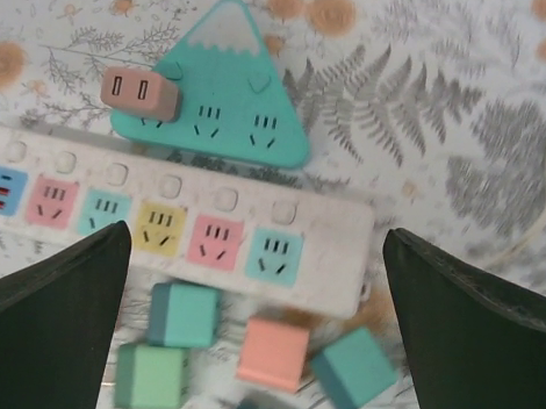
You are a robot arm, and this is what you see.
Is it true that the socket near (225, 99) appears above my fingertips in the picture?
Yes.
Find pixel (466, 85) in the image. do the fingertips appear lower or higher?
The fingertips are lower in the image.
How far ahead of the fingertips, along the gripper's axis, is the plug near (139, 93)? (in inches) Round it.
It's 6 inches.
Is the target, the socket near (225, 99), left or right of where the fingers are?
I'm going with left.
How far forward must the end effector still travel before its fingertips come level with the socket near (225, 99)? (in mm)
Roughly 177 millimetres ahead of the tips.
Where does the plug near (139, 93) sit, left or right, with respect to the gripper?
It's left for the plug near (139, 93).
